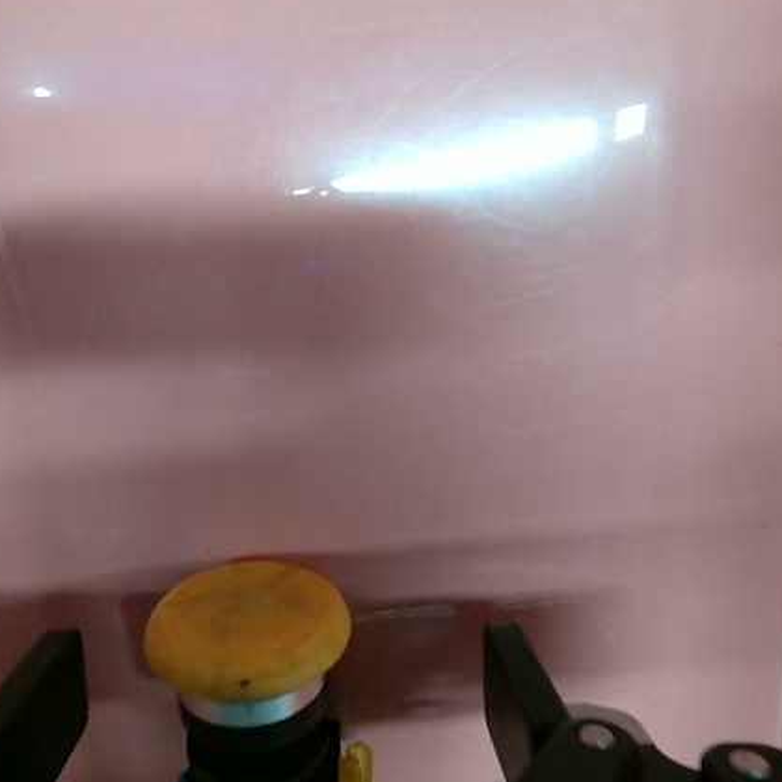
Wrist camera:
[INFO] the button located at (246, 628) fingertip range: 2.8 cm
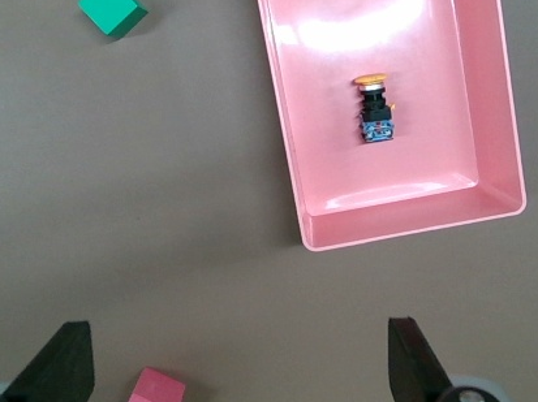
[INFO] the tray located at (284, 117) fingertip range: 38.6 cm
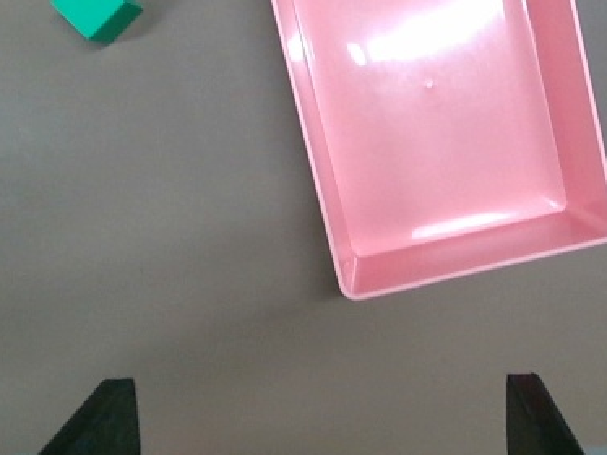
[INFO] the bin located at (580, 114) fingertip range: 44.8 cm
